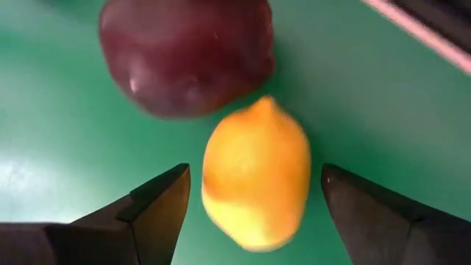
- Which one, up or down in the camera frame, makes the tool point straight at the lemon at (x=256, y=173)?
- Up, as the camera sees it.
- I'd like the distance from the camera to the lemon at (x=256, y=173). Measure in meters. A rough figure will do.
- Maybe 0.09 m.
